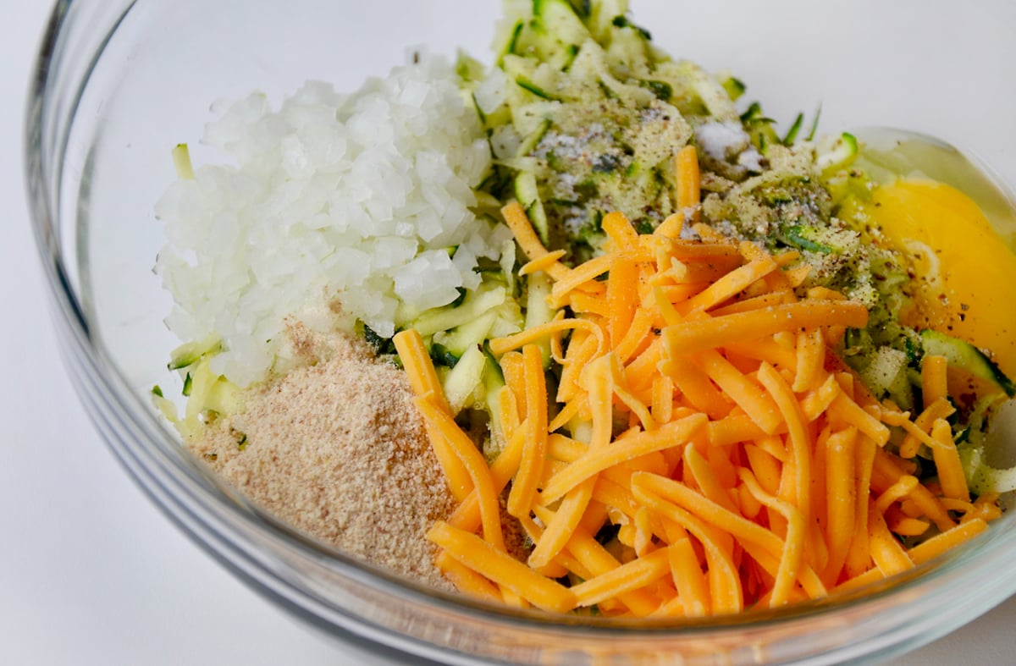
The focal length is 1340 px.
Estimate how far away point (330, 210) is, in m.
0.29
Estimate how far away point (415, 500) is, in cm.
25.6
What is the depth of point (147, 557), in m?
0.28
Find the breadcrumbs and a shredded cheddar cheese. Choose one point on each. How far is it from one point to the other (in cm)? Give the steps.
Breadcrumbs: at (337, 456), depth: about 25.6 cm
Shredded cheddar cheese: at (687, 437), depth: about 24.6 cm
Difference across the image: about 6.6 cm
Depth difference = 25.6 - 24.6 = 1.0 cm
Total distance = sqrt(difference across the image^2 + depth difference^2) = sqrt(6.6^2 + 1.0^2) = 6.7 cm
